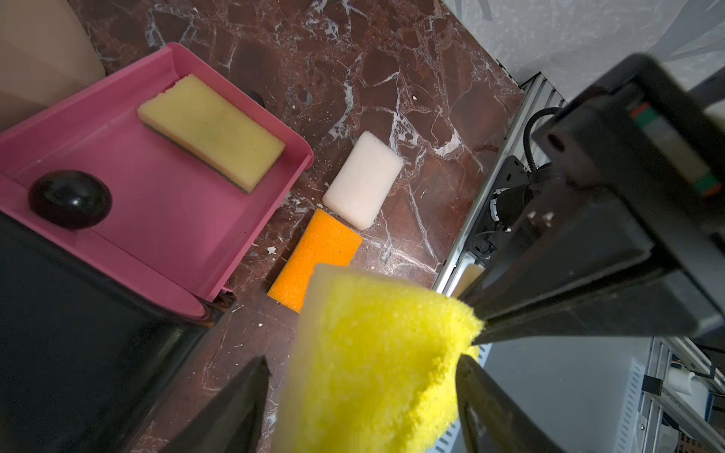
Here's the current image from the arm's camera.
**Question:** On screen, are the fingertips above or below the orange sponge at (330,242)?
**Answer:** below

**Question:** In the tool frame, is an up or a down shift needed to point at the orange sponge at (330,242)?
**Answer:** down

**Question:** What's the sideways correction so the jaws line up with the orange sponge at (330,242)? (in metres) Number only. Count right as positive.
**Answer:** -0.037

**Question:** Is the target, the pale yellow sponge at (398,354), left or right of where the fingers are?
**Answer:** right

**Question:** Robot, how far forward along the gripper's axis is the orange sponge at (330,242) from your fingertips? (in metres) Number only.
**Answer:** 0.213

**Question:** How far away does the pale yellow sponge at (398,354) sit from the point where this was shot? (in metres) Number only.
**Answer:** 0.087

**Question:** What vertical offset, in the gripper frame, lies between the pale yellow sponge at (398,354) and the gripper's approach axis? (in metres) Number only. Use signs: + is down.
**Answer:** -0.012

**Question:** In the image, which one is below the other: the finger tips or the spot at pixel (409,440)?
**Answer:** the spot at pixel (409,440)

